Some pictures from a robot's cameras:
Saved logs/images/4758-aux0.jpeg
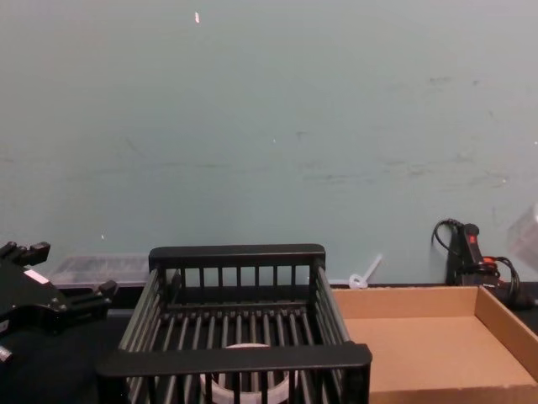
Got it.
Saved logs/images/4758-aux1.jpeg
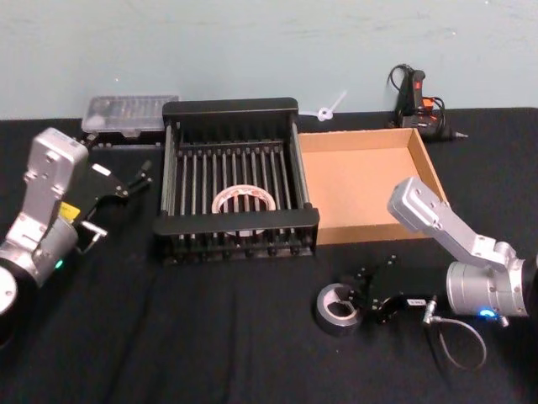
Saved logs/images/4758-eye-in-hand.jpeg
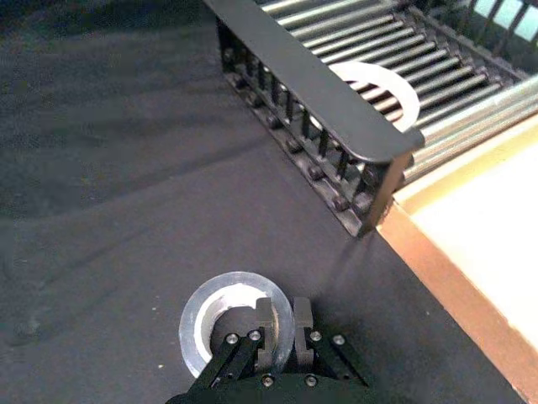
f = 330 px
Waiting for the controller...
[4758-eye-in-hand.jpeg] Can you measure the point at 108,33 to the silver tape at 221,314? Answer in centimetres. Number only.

35.7

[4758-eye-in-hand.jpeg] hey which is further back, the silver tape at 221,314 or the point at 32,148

point at 32,148

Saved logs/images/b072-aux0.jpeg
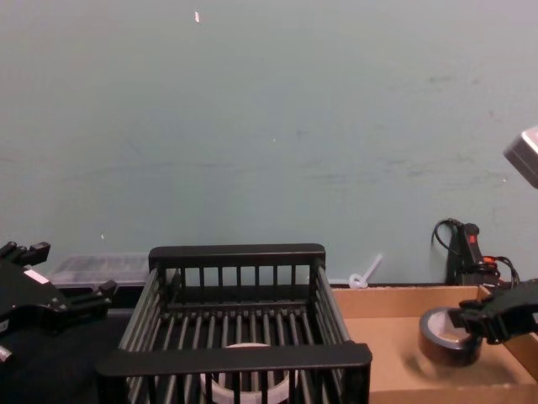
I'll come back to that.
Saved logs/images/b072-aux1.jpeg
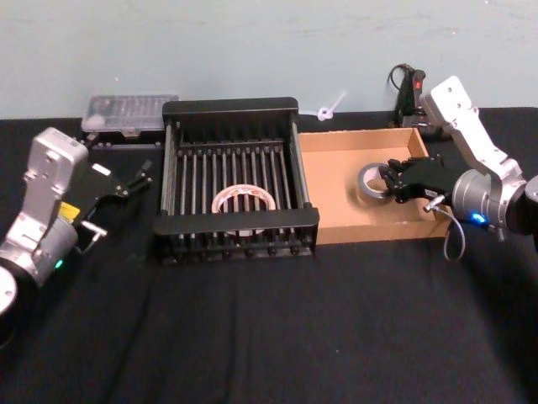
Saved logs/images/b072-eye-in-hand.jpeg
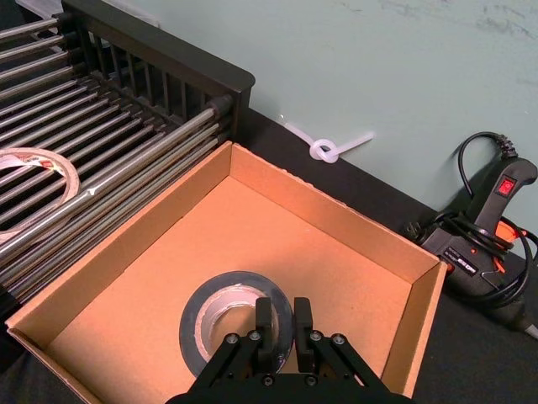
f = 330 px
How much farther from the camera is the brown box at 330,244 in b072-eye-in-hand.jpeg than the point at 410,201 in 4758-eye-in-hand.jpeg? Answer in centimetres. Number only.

7.7

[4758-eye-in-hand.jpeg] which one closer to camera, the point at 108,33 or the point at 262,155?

point at 262,155

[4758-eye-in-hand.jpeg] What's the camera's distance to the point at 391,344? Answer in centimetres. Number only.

18.6

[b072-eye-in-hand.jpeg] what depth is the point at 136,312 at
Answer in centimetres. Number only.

22.5

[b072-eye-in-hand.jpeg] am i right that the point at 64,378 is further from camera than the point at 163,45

no

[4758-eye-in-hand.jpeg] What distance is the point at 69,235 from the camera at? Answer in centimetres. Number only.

23.1

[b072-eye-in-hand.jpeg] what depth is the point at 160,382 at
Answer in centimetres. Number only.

20.1

